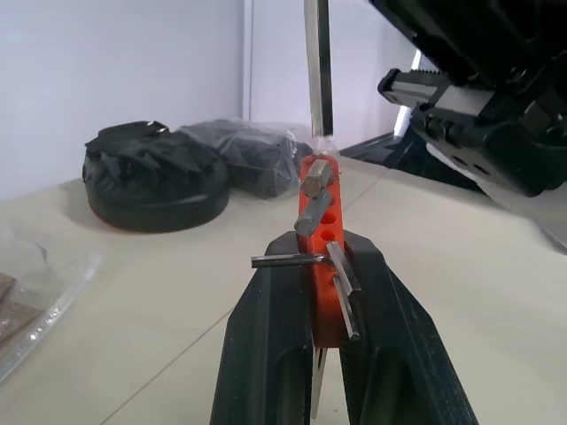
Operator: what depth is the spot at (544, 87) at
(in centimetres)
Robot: Looks like 9.2 centimetres.
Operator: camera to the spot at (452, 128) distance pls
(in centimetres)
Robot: It's 11.1 centimetres away.
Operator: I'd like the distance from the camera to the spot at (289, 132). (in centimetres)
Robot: 51.6 centimetres from the camera.
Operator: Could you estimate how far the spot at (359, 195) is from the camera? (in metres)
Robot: 0.603 metres.
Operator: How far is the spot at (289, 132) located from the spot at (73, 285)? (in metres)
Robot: Best guess: 0.336 metres.
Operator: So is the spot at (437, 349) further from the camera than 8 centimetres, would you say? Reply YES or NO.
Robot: NO
